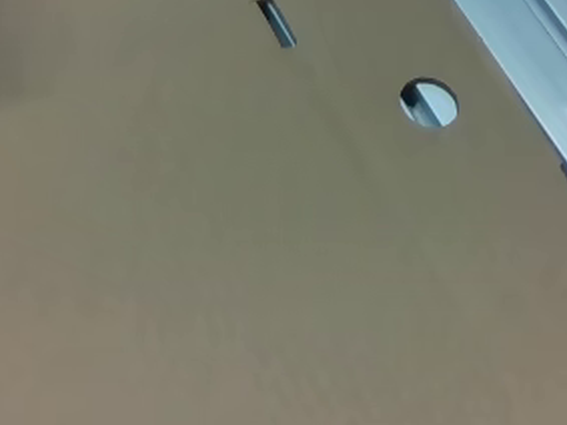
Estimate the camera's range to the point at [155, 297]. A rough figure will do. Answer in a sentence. As far as I can tell, the point at [155, 297] is 45 cm from the camera.
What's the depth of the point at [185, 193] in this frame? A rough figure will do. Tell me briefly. The point at [185, 193] sits 47 cm from the camera.
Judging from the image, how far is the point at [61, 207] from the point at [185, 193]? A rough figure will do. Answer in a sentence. The vector from the point at [61, 207] to the point at [185, 193] has a length of 5 cm.
